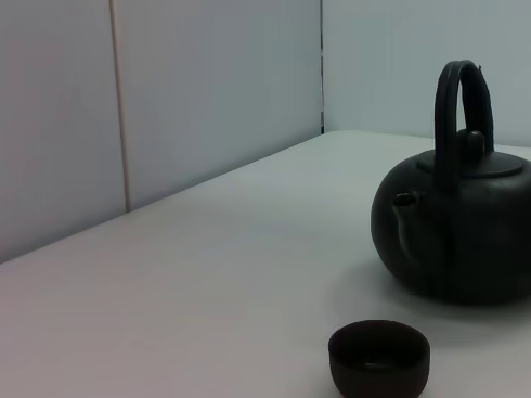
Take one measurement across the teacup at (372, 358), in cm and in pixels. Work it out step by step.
Actual size ≈ 4.8 cm
Edge pixels: (329, 358), (429, 358)
Size in the image = 429 - 329 = 100 px
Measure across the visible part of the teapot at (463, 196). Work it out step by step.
Actual size ≈ 11.5 cm
Edge pixels: (378, 254), (521, 158)
Size in the image = √((521 - 378)² + (254 - 158)²) = 172 px
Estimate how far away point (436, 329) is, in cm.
40.4
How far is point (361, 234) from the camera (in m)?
0.561
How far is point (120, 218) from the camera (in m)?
0.614
